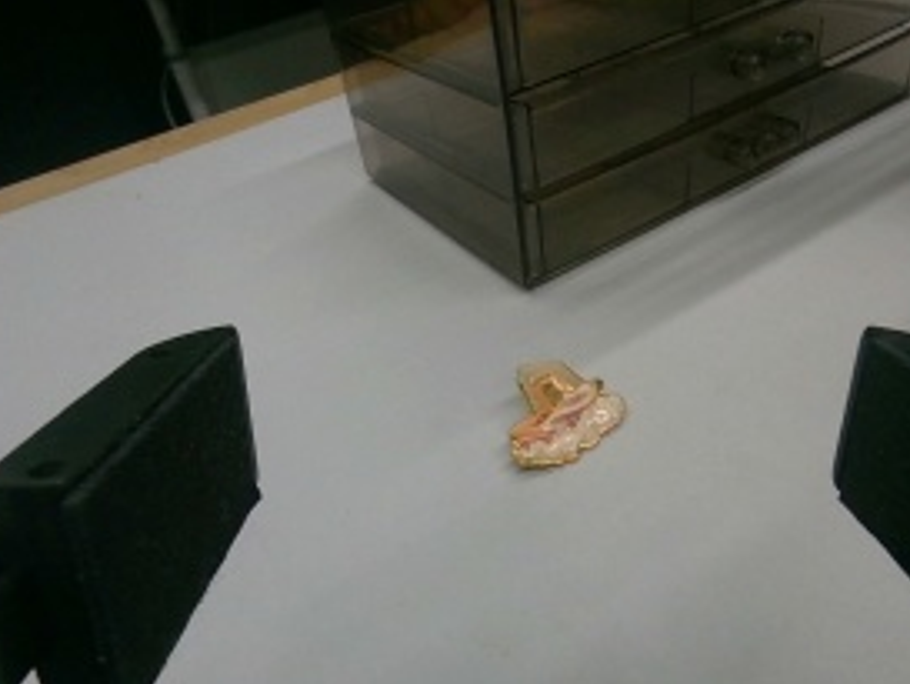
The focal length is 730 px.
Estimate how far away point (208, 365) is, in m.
0.09
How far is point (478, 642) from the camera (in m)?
0.17
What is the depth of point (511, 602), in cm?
17.8
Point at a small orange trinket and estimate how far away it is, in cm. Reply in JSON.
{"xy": [561, 418], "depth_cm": 21.2}
